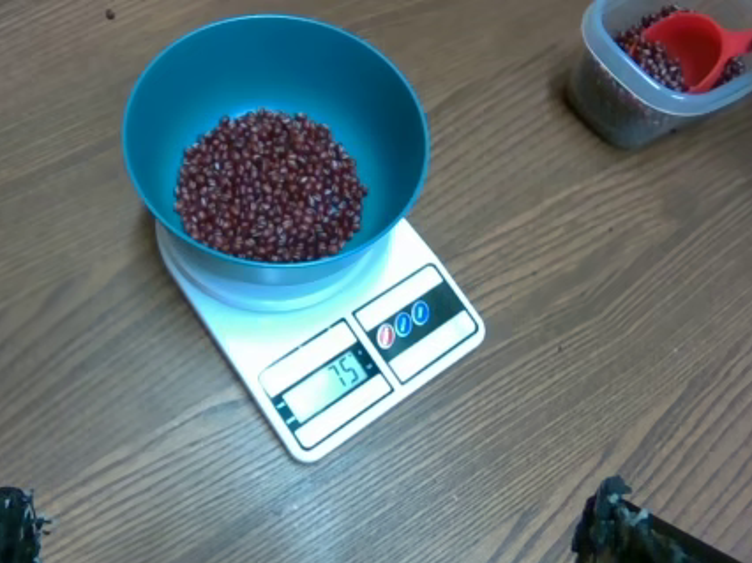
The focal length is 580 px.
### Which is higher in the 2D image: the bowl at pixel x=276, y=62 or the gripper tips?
In the 2D image, the bowl at pixel x=276, y=62 appears higher than the gripper tips.

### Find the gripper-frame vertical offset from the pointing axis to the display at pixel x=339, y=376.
In the gripper's own frame, the vertical correction needed to align with the display at pixel x=339, y=376 is 11.4 cm down.

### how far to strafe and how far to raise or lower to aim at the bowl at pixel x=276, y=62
Translate 2.6 cm to the left and 5.9 cm up.

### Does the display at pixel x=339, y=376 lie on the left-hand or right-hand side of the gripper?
My answer: right.

